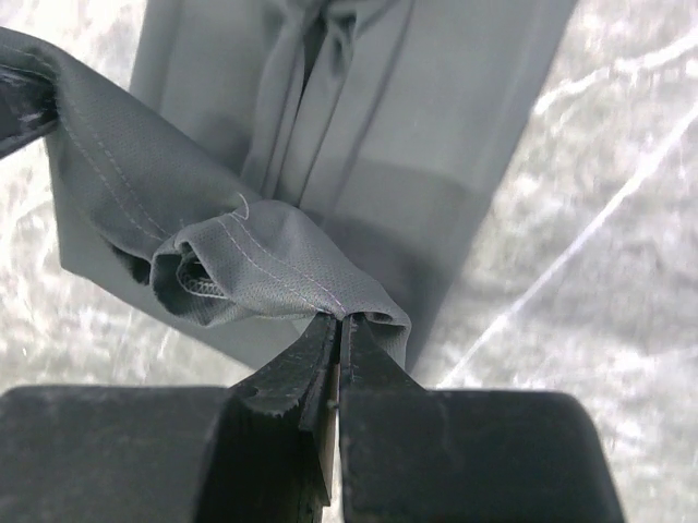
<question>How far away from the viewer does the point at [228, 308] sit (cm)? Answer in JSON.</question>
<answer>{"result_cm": 15.3}</answer>
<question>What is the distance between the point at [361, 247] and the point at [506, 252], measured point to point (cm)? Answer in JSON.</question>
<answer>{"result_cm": 7.8}</answer>
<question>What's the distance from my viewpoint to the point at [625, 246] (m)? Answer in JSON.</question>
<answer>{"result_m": 0.213}</answer>
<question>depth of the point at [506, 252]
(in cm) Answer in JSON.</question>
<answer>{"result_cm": 22.5}</answer>
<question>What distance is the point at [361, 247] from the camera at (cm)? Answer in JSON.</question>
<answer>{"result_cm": 24.0}</answer>
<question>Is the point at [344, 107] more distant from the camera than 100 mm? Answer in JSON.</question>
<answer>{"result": true}</answer>
